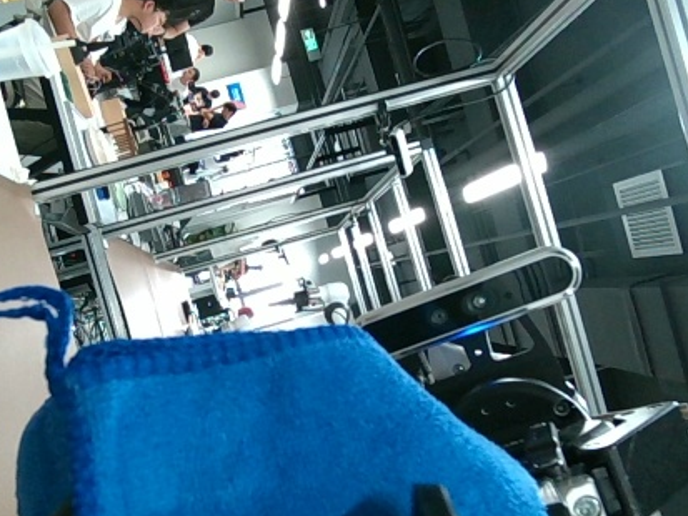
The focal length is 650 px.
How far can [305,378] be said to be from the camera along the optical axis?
0.17 m

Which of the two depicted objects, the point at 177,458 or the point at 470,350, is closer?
the point at 177,458

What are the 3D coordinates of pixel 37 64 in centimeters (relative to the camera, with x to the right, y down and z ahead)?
(-70.6, -44.7, 145.5)

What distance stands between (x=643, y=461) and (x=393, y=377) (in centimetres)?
13.4

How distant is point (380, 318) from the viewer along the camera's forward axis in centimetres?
27.0

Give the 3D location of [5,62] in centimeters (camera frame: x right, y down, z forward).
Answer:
(-75.7, -43.9, 141.0)

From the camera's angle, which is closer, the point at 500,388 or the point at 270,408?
the point at 270,408

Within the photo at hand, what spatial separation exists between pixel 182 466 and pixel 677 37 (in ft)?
3.70

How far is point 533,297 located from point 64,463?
19.2 centimetres

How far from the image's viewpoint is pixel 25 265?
4.185 feet

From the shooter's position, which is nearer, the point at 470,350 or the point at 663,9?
the point at 470,350

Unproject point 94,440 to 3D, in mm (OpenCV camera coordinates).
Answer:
(-55, 40, 136)

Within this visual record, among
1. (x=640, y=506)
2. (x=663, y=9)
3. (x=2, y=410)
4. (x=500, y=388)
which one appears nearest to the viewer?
(x=640, y=506)

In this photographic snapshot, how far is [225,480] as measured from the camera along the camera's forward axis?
0.15 m

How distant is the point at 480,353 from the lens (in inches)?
11.09

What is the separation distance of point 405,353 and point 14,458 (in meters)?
0.91

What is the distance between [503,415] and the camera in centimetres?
27.0

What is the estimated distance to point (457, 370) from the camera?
0.915 feet

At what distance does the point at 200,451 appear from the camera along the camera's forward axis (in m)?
0.15

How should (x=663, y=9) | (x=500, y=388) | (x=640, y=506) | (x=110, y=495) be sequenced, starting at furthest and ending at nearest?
(x=663, y=9)
(x=500, y=388)
(x=640, y=506)
(x=110, y=495)

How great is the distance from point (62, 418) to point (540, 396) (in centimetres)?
19.5

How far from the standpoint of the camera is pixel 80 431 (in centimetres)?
13.6

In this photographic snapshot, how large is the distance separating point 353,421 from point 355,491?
0.02 meters
